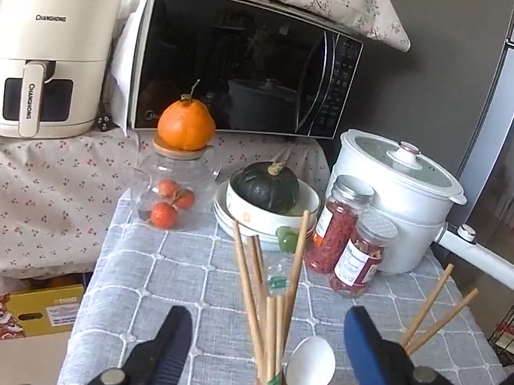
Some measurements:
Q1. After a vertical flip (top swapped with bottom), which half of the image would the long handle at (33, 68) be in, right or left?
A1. left

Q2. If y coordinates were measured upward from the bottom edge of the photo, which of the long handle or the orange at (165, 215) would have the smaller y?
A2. the orange

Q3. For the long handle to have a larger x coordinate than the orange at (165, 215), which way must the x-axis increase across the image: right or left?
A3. left

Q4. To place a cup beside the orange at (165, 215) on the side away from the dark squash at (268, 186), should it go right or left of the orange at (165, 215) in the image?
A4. left

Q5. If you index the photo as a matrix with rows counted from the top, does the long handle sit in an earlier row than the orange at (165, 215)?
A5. yes

